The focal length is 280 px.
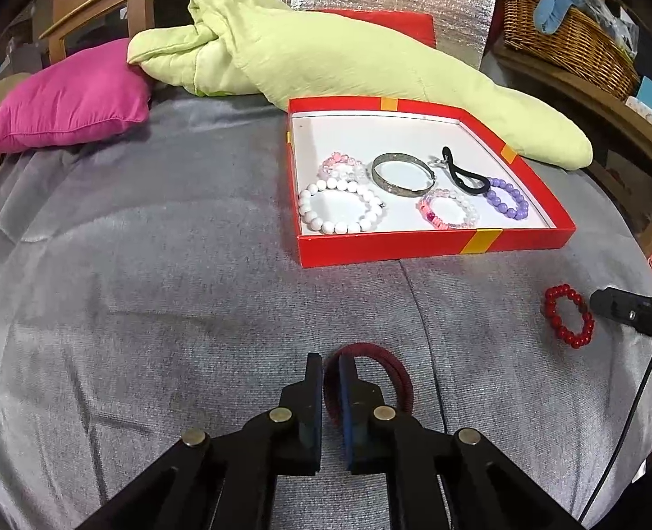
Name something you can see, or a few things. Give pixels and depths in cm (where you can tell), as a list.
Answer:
- dark red bangle (392,370)
- black hair tie (466,176)
- wicker basket (570,25)
- red box (416,246): 18.1 cm
- green pillow (349,57): 29.7 cm
- pink cushion (65,102)

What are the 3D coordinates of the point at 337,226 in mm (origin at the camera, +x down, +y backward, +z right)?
(-28, -200, 9)

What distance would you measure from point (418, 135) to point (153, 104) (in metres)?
0.44

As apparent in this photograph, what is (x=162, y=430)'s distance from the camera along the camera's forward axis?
0.10 meters

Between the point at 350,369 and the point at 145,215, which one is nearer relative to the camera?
the point at 350,369

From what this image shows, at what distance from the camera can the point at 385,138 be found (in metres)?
0.30

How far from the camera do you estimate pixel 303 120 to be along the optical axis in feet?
1.09

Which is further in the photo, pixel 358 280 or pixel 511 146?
pixel 511 146

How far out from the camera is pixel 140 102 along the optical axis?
0.30 meters

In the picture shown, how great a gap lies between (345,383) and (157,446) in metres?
0.10

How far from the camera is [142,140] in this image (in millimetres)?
352

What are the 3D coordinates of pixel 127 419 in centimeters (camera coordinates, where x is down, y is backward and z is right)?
(8.0, -10.3, -10.8)

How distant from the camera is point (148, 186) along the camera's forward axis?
244mm

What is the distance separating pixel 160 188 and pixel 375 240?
0.718ft

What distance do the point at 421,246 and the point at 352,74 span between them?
0.929 ft

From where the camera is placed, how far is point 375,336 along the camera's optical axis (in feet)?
0.49

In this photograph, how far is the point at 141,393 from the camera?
0.373 feet

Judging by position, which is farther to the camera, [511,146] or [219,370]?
[511,146]
